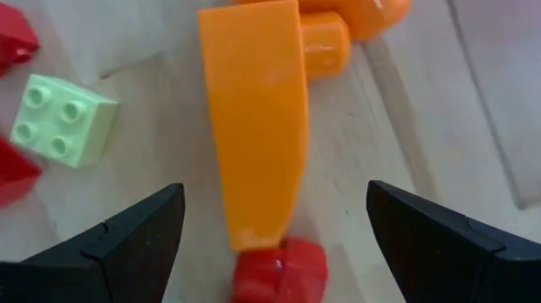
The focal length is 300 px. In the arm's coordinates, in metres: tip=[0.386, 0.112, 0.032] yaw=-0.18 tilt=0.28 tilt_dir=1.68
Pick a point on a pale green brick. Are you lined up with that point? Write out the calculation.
Pale green brick: pixel (61, 120)
Going straight down, the gripper lands at: (283, 194)
Gap right in the picture ~ -0.096 m
Gap up in the picture ~ 0.028 m
Picture right, in the arm's axes = (cos(yaw), sin(yaw)) = (cos(-0.18), sin(-0.18)) = (0.984, -0.179)
Picture up, in the arm's axes = (-sin(yaw), cos(yaw)) = (0.179, 0.984)
Move = gap right * picture right + gap up * picture up = -0.096 * (0.984, -0.179) + 0.028 * (0.179, 0.984) = (-0.089, 0.045) m
Target = tip + move = (0.386, 0.112) + (-0.089, 0.045) = (0.297, 0.157) m
Length of the move = sqrt((-0.089)**2 + 0.045**2) = 0.100 m
Lined up (within 0.02 m)? 0.100 >= 0.02, so no
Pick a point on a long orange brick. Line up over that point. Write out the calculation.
Long orange brick: pixel (258, 122)
Going straight down, the gripper lands at: (283, 194)
Gap right in the picture ~ -0.010 m
Gap up in the picture ~ 0.028 m
Picture right, in the arm's axes = (cos(yaw), sin(yaw)) = (cos(-0.18), sin(-0.18)) = (0.984, -0.179)
Picture up, in the arm's axes = (-sin(yaw), cos(yaw)) = (0.179, 0.984)
Move = gap right * picture right + gap up * picture up = -0.010 * (0.984, -0.179) + 0.028 * (0.179, 0.984) = (-0.005, 0.029) m
Target = tip + move = (0.386, 0.112) + (-0.005, 0.029) = (0.381, 0.141) m
Length of the move = sqrt((-0.005)**2 + 0.029**2) = 0.029 m
Lined up already (within 0.02 m)? 0.029 >= 0.02, so no
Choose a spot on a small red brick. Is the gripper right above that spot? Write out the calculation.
Small red brick: pixel (279, 276)
Going straight down, the gripper lands at: (283, 194)
Gap right in the picture ~ -0.001 m
Gap up in the picture ~ -0.038 m
Picture right, in the arm's axes = (cos(yaw), sin(yaw)) = (cos(-0.18), sin(-0.18)) = (0.984, -0.179)
Picture up, in the arm's axes = (-sin(yaw), cos(yaw)) = (0.179, 0.984)
Move = gap right * picture right + gap up * picture up = -0.001 * (0.984, -0.179) + (-0.038) * (0.179, 0.984) = (-0.008, -0.037) m
Target = tip + move = (0.386, 0.112) + (-0.008, -0.037) = (0.378, 0.075) m
Length of the move = sqrt((-0.008)**2 + (-0.037)**2) = 0.038 m
Lined up (within 0.02 m)? 0.038 >= 0.02, so no
